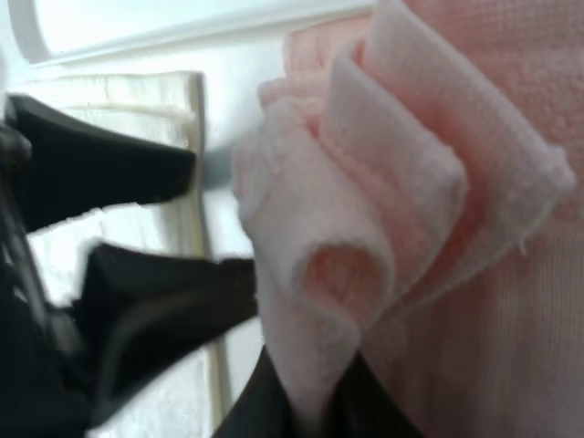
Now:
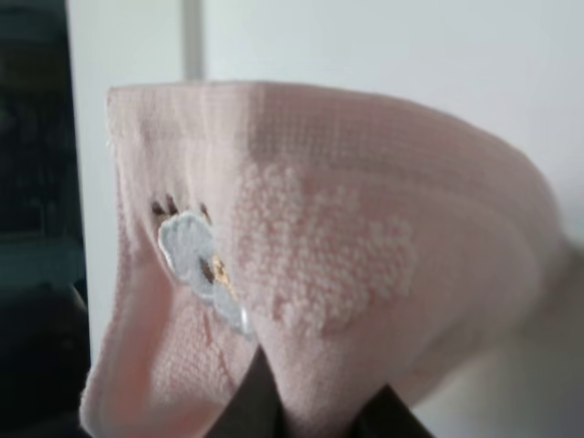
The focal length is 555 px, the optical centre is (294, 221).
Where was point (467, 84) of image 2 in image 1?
out of view
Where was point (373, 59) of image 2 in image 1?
out of view
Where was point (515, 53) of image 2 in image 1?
out of view
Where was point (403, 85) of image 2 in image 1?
out of view
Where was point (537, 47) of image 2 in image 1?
out of view
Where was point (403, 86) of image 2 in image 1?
out of view
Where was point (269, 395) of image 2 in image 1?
on the gripper
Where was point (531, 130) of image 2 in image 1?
out of view
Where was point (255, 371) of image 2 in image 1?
on the gripper
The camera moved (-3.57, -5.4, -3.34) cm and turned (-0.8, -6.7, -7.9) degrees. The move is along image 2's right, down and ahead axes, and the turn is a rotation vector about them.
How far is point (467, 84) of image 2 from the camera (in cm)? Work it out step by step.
Same point in image 1: out of view, so can't triangulate
Depth by eye: about 19.9 cm
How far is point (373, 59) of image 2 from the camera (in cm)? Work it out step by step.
Same point in image 1: out of view, so can't triangulate
Depth by eye: about 23.4 cm
